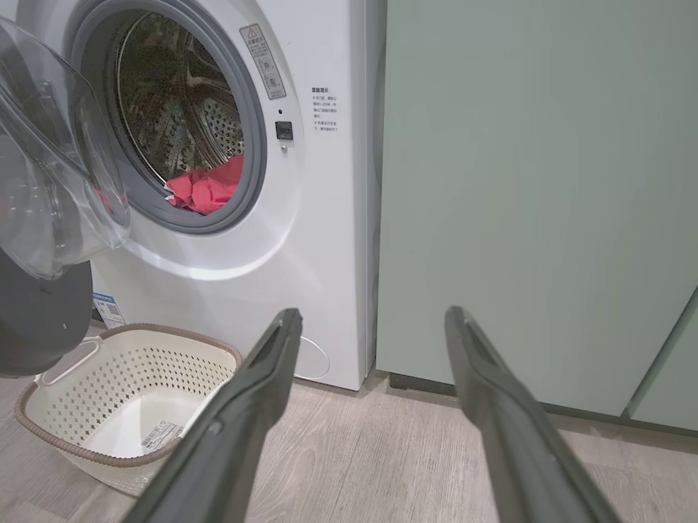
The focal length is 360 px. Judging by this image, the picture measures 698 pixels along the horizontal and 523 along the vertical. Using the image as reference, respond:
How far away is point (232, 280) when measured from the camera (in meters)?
0.645

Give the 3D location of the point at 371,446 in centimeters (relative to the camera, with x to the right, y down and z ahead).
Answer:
(4.0, 33.5, 61.4)

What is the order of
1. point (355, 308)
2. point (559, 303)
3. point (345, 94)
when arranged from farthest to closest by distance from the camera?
1. point (355, 308)
2. point (559, 303)
3. point (345, 94)

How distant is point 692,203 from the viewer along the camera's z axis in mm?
385

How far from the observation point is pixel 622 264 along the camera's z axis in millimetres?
440

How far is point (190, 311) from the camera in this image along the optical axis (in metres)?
0.725

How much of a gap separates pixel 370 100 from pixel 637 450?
748 millimetres

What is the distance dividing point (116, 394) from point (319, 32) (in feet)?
2.368

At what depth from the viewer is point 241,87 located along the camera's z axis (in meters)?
0.495

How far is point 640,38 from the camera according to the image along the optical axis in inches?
13.38

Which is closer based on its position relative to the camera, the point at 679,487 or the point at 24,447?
the point at 679,487

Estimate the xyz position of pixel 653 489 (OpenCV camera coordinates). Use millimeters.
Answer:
(508, 379, 512)

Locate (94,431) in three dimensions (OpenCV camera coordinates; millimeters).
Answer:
(-471, 314, 646)

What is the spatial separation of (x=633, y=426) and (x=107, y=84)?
1.108 meters

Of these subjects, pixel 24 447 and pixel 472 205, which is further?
pixel 24 447

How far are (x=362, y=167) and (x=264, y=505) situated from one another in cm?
53.1

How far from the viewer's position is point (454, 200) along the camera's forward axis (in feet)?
1.541

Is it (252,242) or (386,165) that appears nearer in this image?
(386,165)

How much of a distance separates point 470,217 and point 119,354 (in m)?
0.687

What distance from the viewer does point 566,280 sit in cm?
47.1

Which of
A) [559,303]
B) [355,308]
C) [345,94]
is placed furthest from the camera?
[355,308]

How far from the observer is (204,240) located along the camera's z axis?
0.648 meters

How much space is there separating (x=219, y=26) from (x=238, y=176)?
0.845 ft
